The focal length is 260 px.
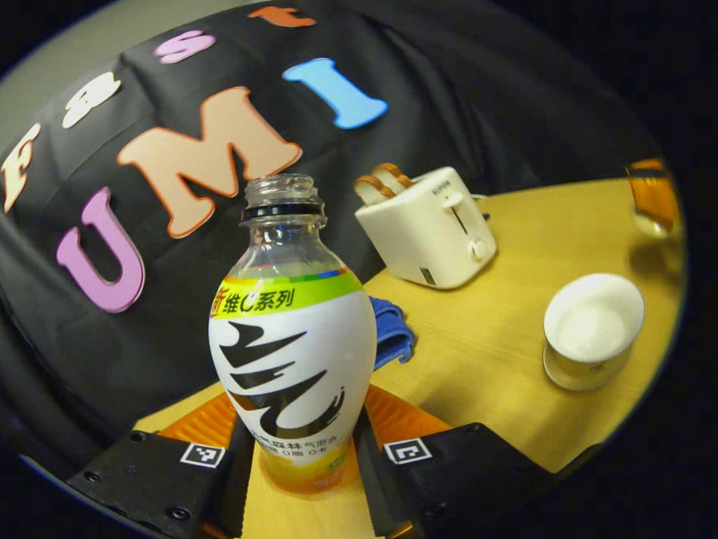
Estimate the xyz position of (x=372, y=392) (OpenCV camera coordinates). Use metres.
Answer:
(0.010, 0.070, 0.117)

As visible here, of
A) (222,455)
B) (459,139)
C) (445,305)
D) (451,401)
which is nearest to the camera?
(222,455)

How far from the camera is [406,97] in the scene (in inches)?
22.52

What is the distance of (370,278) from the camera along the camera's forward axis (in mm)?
585

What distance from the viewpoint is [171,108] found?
363mm

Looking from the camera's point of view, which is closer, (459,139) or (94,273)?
(94,273)

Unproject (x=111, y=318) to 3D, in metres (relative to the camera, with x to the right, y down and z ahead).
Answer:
(-0.569, 0.139, 0.382)

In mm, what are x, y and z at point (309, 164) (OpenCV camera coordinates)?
(-97, -259, 508)

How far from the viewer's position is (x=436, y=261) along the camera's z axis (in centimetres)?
33.4

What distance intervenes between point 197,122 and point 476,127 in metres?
0.75

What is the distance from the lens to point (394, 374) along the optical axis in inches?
9.37

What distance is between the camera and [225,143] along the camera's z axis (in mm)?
428

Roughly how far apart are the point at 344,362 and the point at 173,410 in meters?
0.58

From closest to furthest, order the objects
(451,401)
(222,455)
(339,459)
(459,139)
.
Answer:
(222,455)
(339,459)
(451,401)
(459,139)

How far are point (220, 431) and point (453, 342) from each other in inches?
8.78

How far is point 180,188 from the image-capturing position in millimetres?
408

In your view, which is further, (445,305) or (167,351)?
(167,351)

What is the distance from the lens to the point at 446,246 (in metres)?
0.32

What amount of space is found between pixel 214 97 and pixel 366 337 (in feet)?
2.16

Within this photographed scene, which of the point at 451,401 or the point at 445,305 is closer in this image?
the point at 451,401

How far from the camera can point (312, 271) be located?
78mm

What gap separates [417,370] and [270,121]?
0.59 m

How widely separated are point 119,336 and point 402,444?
66.8cm
